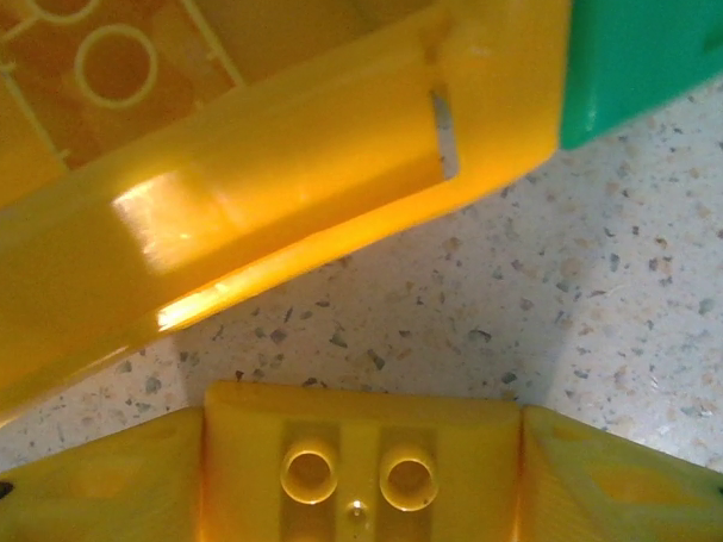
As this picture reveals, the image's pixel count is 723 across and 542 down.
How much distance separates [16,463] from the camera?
99 millimetres

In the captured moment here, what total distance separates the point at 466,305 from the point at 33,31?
104 mm

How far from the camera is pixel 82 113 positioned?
0.093 m

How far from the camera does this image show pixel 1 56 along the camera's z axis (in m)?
0.092

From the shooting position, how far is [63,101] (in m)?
0.093

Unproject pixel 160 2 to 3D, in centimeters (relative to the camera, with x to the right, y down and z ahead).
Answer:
(-4.1, -5.4, 9.2)

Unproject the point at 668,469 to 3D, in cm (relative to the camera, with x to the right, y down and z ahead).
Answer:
(4.5, 2.9, 6.8)

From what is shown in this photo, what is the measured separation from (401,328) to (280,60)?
0.196 ft

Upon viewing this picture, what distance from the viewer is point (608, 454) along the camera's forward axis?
0.236 ft

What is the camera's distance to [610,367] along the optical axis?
0.096 metres

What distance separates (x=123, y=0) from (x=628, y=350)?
0.411 ft

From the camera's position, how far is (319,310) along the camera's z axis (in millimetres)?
97

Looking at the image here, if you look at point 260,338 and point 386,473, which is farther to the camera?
point 260,338

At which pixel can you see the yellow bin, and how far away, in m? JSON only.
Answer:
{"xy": [272, 232], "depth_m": 0.055}

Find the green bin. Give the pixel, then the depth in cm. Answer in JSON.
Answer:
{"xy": [640, 43], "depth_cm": 4.8}

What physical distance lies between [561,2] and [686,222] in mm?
73

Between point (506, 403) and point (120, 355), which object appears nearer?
point (120, 355)

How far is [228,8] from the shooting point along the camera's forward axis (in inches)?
3.67

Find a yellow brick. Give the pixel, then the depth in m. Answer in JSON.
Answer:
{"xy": [331, 417], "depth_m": 0.080}
